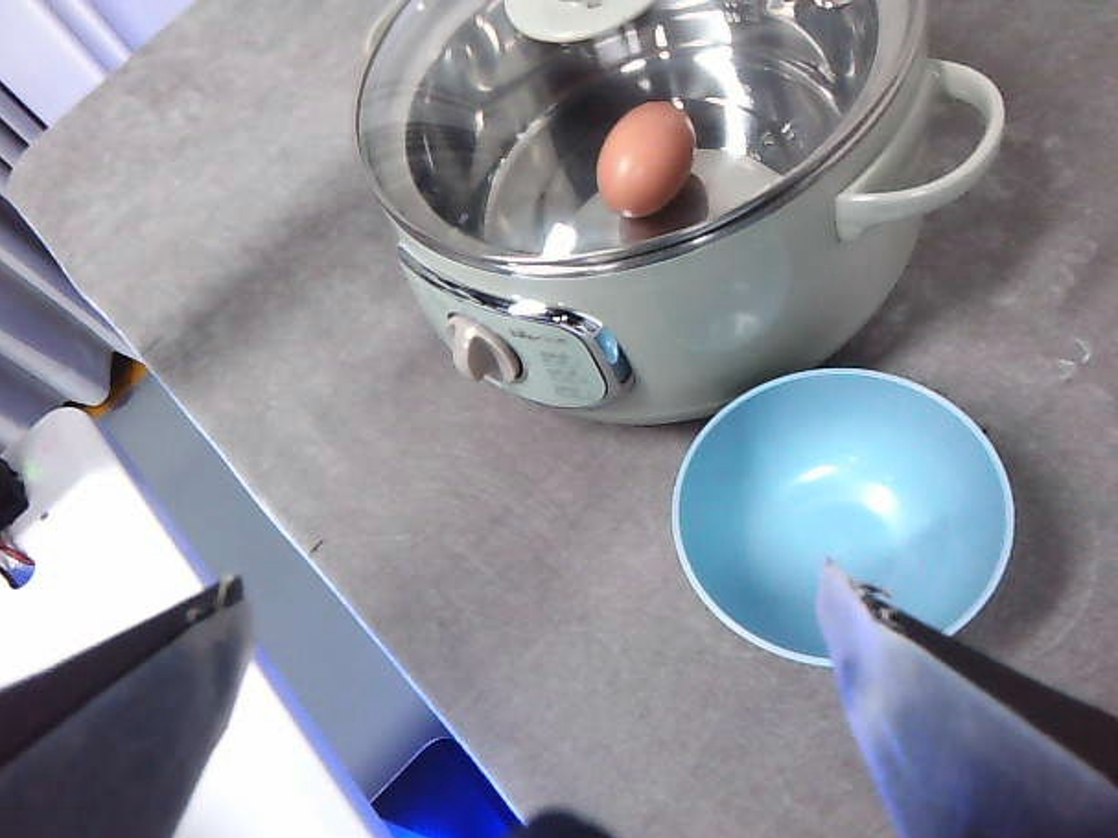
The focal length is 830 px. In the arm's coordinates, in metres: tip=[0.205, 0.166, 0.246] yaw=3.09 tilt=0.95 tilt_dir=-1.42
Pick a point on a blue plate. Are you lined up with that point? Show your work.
Blue plate: pixel (853, 468)
Going straight down, the gripper lands at: (698, 813)
Error right in the picture ≈ 0.080 m
Error up in the picture ≈ 0.130 m
Picture right, in the arm's axes = (cos(yaw), sin(yaw)) = (cos(3.09), sin(3.09)) = (-0.999, 0.052)
Picture up, in the arm's axes = (-sin(yaw), cos(yaw)) = (-0.052, -0.999)
Move = error right × picture right + error up × picture up = 0.080 × (-0.999, 0.052) + 0.130 × (-0.052, -0.999) = (-0.087, -0.126) m
Target = tip + move = (0.205, 0.166) + (-0.087, -0.126) = (0.118, 0.040) m
Distance to move = √((-0.087)² + (-0.126)²) = 0.153 m
Lined up (within 0.02 m)? 0.153 ≥ 0.02, so no
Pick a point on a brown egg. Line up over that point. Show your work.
Brown egg: pixel (645, 157)
Going straight down, the gripper lands at: (698, 813)
Error right in the picture ≈ 0.009 m (measured in the arm's xy plane; from this camera angle, the point appears left of the landing spot)
Error up in the picture ≈ 0.263 m
Picture right, in the arm's axes = (cos(yaw), sin(yaw)) = (cos(3.09), sin(3.09)) = (-0.999, 0.052)
Picture up, in the arm's axes = (-sin(yaw), cos(yaw)) = (-0.052, -0.999)
Move = error right × picture right + error up × picture up = 0.009 × (-0.999, 0.052) + 0.263 × (-0.052, -0.999) = (-0.023, -0.262) m
Target = tip + move = (0.205, 0.166) + (-0.023, -0.262) = (0.182, -0.096) m
Distance to move = √((-0.023)² + (-0.262)²) = 0.263 m
Lined up before moving (within 0.02 m)? 0.263 ≥ 0.02, so no
